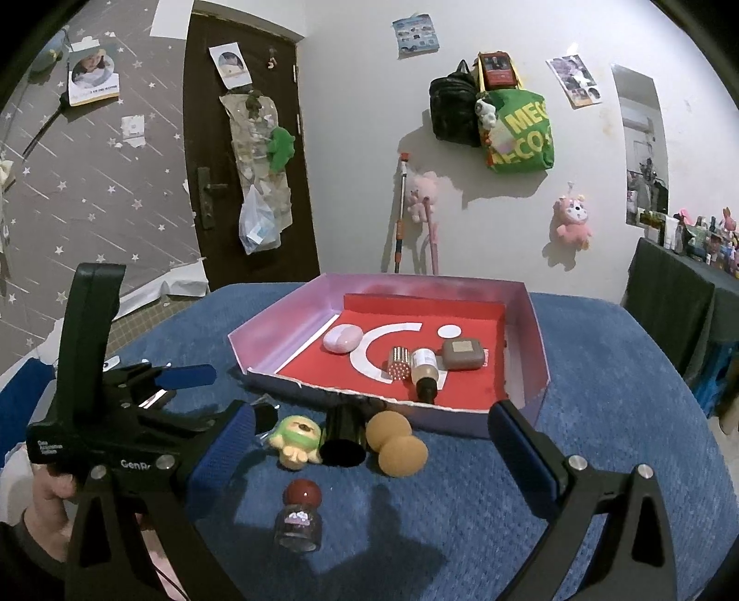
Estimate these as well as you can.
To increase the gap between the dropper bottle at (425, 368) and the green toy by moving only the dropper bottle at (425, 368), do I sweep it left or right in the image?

right

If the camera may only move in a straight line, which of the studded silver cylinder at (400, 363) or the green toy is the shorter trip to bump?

the green toy

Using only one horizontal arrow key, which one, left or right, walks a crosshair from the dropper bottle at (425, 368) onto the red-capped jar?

left

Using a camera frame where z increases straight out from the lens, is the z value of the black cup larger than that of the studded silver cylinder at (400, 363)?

no

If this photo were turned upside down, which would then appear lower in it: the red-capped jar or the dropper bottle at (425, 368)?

the dropper bottle

